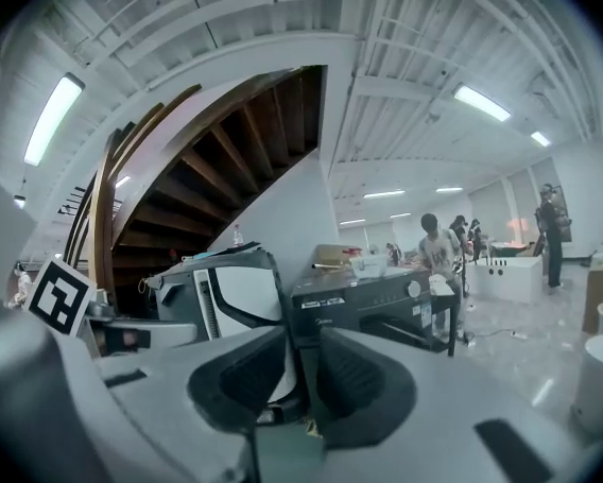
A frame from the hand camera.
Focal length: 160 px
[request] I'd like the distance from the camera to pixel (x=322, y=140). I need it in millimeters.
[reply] 1756 millimeters
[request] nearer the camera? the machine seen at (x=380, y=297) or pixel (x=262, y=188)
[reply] The machine seen at (x=380, y=297)
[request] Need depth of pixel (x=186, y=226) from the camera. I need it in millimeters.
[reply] 1410 millimeters
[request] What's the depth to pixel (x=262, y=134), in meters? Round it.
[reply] 1.39 meters
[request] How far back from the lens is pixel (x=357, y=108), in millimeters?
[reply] 1540 millimeters
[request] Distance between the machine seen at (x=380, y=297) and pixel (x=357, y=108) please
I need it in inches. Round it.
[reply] 81 inches
